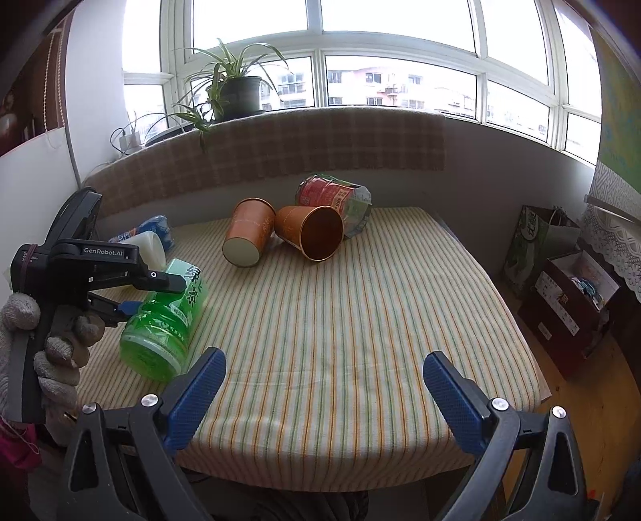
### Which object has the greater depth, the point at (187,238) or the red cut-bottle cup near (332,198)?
The point at (187,238).

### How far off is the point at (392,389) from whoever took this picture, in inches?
7.2 inches.

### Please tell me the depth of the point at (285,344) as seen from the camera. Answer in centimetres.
22.9 centimetres.

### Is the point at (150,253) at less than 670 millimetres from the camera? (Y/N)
Y.

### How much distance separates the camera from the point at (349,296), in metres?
0.274 metres.

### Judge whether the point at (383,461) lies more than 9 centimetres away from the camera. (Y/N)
Y.

